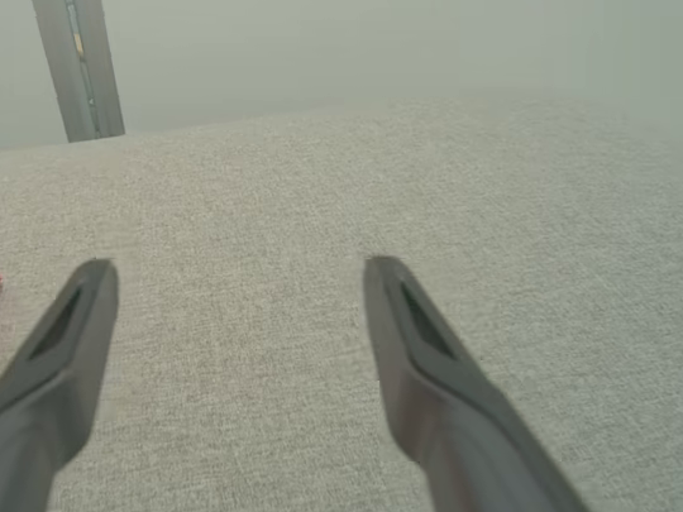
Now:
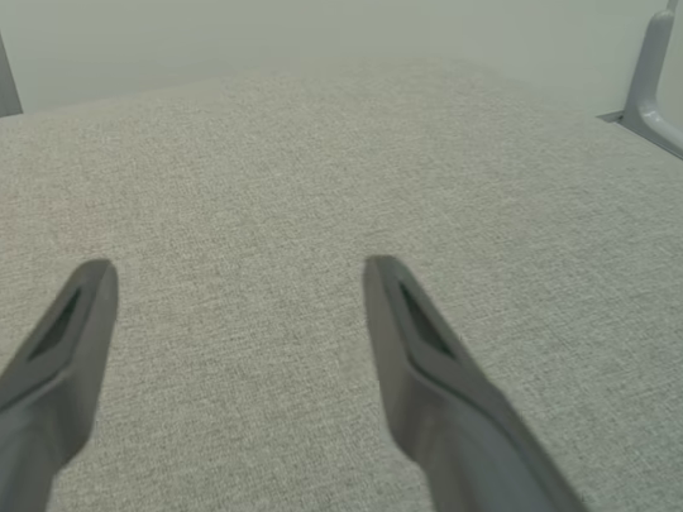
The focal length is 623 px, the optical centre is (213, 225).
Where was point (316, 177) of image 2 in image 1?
[451, 224]
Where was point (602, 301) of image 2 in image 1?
out of view
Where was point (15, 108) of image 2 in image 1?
[119, 126]
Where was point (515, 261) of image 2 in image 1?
[682, 336]
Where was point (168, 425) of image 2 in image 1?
[310, 488]
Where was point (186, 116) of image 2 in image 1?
[305, 149]
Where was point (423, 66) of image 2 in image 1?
[554, 107]
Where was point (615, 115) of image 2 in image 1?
out of view
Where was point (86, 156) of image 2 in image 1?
[206, 184]
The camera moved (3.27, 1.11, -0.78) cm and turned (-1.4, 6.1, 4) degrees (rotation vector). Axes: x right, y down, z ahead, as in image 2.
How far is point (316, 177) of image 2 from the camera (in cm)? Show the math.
Match in image 1: (451, 224)
Lens distortion: small
Without the rotation = (451, 224) rotated by (1.4, -6.1, -4) degrees = (377, 195)
Parallax in x = 377 - 316 = 61 px
Pixels from centre = 377 - 213 = 164 px
Depth = (focal length * move right - pixels from centre * move ahead) / parallax = (623 * 3.27 - 164 * (-0.78)) / 61 = (2037.21 - (-127.92)) / 61 = 2165.13 / 61 = 35.5 cm
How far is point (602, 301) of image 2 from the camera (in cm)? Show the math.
Match in image 1: out of view, so can't triangulate
Estimated depth ~ 26.5 cm
